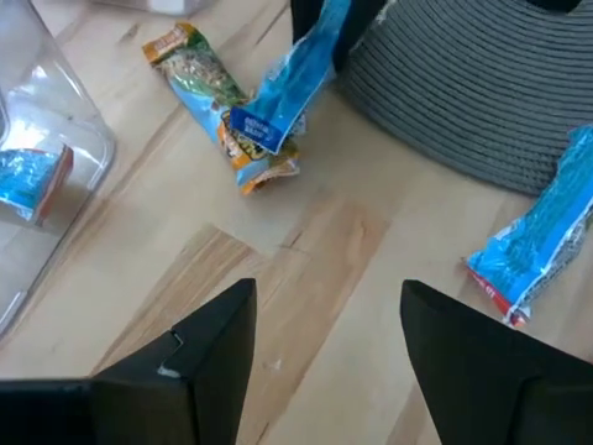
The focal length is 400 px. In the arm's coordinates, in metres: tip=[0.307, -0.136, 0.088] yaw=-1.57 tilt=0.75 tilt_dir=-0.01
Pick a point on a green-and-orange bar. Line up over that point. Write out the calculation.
Green-and-orange bar: at (197, 74)
Where the gripper would land: (312, 336)
Error right in the image ≈ -0.065 m
Error up in the image ≈ 0.144 m
Image right, in the arm's axes = (cos(yaw), sin(yaw)) = (cos(-1.57), sin(-1.57)) = (0.001, -1.000)
Image up, in the arm's axes = (-sin(yaw), cos(yaw)) = (1.000, 0.001)
Move = error right × image right + error up × image up = -0.065 × (0.001, -1.000) + 0.144 × (1.000, 0.001) = (0.144, 0.065) m
Goal = tip + move = (0.307, -0.136) + (0.144, 0.065) = (0.451, -0.071) m
Distance to move = √(0.144² + 0.065²) = 0.158 m
Lined up already (within 0.02 m)? 0.158 ≥ 0.02, so no
